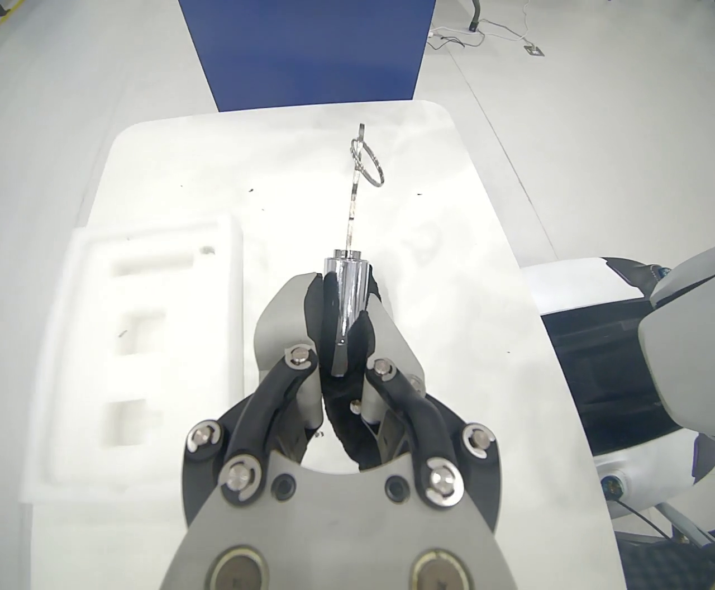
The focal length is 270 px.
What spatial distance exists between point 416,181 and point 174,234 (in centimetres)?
35.1

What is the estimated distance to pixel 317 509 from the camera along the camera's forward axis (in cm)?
5.5

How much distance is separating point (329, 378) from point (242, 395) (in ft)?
0.69

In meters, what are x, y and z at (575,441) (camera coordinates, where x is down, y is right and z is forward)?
(0.154, 0.253, 0.273)

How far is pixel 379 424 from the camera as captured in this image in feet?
0.29

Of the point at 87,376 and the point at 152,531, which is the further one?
the point at 87,376

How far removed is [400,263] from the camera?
35.5cm

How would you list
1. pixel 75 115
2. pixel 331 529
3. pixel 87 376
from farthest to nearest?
pixel 75 115, pixel 87 376, pixel 331 529

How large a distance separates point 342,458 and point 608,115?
7.947 ft

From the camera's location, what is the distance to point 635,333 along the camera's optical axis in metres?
0.57

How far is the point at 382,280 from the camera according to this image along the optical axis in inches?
13.54

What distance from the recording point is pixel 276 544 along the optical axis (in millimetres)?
49

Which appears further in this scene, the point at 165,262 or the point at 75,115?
the point at 75,115

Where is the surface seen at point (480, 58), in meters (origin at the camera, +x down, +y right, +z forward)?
(-1.592, 0.910, 1.655)

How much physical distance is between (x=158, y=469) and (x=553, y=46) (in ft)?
10.20

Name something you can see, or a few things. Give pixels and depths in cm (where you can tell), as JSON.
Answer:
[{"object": "key", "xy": [352, 207]}, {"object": "chrome lock cylinder", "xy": [346, 285], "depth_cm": 11.3}, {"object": "table", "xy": [447, 336], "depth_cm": 31.7}]

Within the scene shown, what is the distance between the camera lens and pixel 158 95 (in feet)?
4.58

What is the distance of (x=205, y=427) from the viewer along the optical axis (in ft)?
0.24
